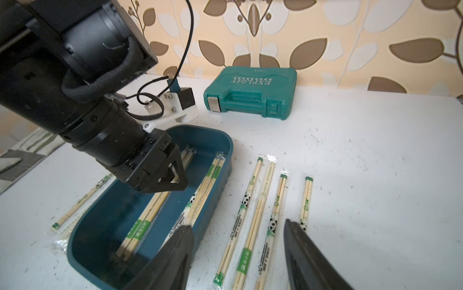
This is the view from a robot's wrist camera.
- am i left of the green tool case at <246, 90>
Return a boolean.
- true
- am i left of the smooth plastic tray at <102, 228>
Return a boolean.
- false
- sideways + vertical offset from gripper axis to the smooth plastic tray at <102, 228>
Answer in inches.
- Go 8.2 inches left and 5.3 inches down.
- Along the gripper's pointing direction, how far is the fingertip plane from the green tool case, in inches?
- The green tool case is 15.6 inches ahead.
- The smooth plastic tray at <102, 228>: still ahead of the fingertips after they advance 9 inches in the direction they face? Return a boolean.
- false
